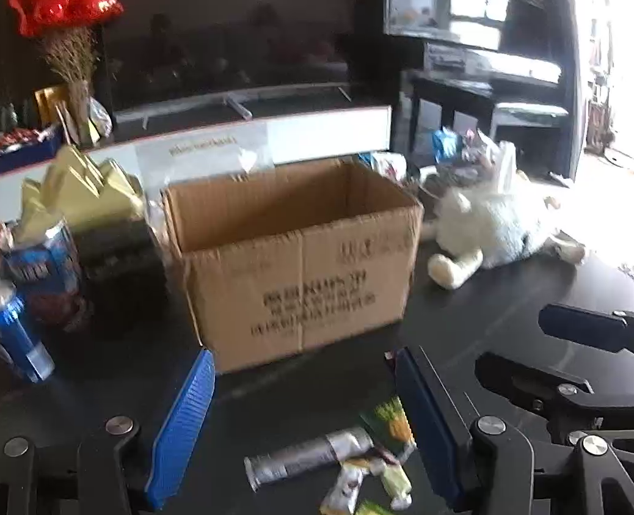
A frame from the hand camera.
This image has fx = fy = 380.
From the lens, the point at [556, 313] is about 0.17 metres away.
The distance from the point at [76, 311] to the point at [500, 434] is 0.47 metres.
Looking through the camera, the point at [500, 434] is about 0.07 metres away.
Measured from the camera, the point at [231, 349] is 0.35 metres away.
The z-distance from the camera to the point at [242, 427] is 0.32 metres.
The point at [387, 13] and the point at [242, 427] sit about 1.82 metres from each other.
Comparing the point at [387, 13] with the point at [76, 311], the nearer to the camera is the point at [76, 311].
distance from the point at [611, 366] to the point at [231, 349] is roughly 0.46 metres
